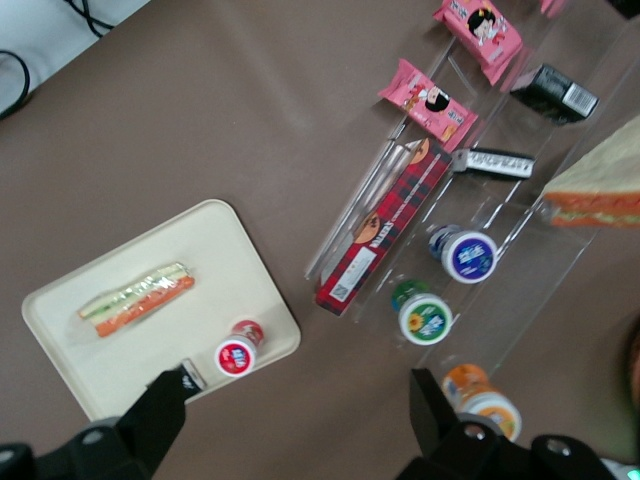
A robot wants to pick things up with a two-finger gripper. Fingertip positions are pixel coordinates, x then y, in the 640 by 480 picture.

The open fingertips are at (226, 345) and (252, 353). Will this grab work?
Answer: No

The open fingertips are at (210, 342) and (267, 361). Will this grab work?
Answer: Yes

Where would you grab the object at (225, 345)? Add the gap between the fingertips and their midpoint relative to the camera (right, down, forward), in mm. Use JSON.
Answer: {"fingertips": [[216, 337], [263, 361]], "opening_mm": 75, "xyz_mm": [-121, 156, 552]}

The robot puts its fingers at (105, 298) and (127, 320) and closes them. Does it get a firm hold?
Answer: No

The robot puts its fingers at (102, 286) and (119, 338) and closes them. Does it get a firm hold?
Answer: Yes

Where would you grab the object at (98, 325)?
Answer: [[107, 280], [139, 331]]

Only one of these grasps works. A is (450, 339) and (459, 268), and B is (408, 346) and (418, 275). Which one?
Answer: B

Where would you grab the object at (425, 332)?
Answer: [[392, 330], [449, 294]]

